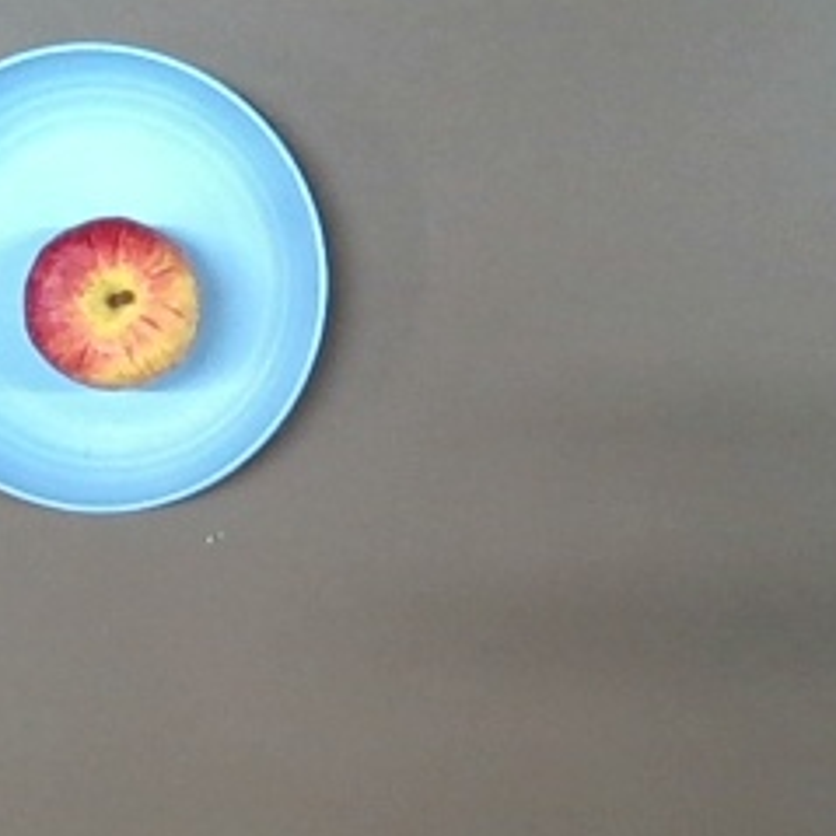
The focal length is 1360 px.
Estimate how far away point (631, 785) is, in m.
0.641
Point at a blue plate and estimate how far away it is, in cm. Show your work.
Position in the image: (54, 138)
Edges: (96, 47), (96, 512)
Span in pixels = 512 - 47 = 465 px
Physical span ≈ 19.9 cm
Depth = focal length · physical span / span in pixels = 1360 · 19.9 / 465 = 58.2 cm
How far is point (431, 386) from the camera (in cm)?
60.9
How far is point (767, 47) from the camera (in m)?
0.579
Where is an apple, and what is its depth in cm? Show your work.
Position in the image: (110, 281)
Edges: (26, 302), (197, 302)
Span in pixels = 197 - 26 = 171 px
Physical span ≈ 6.8 cm
Depth = focal length · physical span / span in pixels = 1360 · 6.8 / 171 = 54.1 cm
